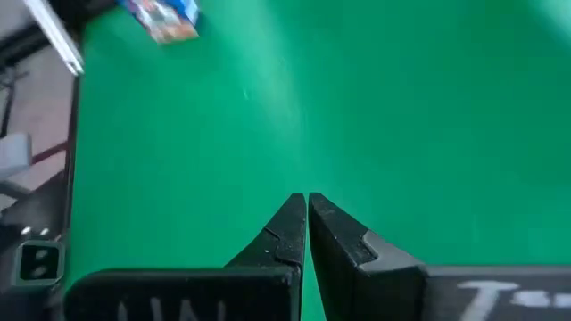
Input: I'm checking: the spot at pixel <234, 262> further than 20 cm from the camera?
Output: Nope
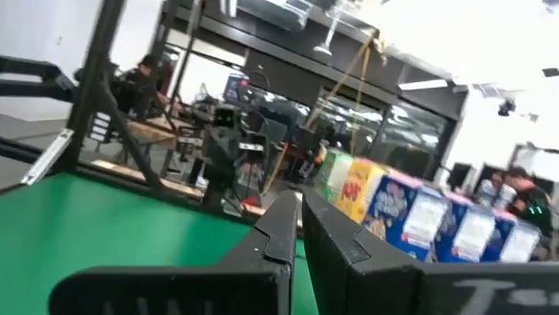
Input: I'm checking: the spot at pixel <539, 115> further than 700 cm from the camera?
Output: Nope
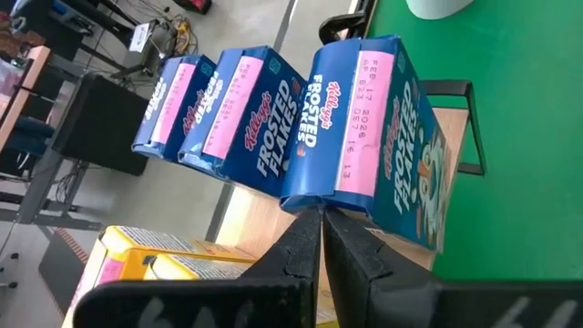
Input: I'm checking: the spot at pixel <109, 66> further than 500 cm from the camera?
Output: Nope
